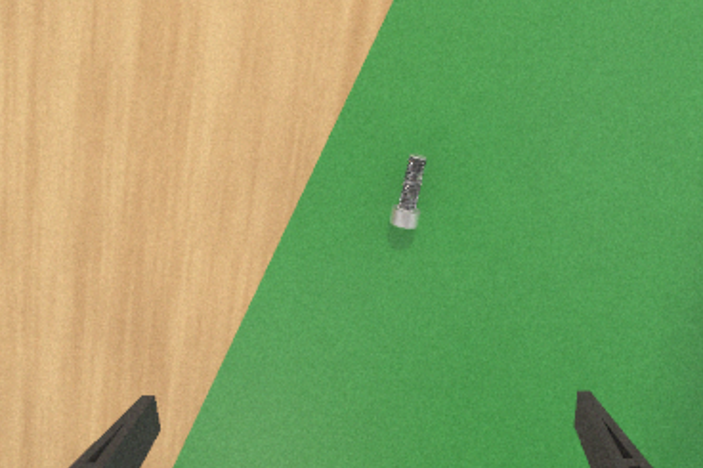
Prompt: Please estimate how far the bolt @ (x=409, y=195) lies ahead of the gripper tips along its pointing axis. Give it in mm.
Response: Looks like 55 mm.

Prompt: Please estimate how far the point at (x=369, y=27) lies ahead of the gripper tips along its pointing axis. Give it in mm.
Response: Looks like 66 mm.

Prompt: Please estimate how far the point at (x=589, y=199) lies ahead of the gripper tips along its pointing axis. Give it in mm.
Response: Looks like 61 mm.

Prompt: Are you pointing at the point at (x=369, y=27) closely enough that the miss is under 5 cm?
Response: no

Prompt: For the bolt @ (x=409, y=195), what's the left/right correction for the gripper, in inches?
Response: 0.4 in to the right, roughly.

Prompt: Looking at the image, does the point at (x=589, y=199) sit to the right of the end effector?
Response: yes

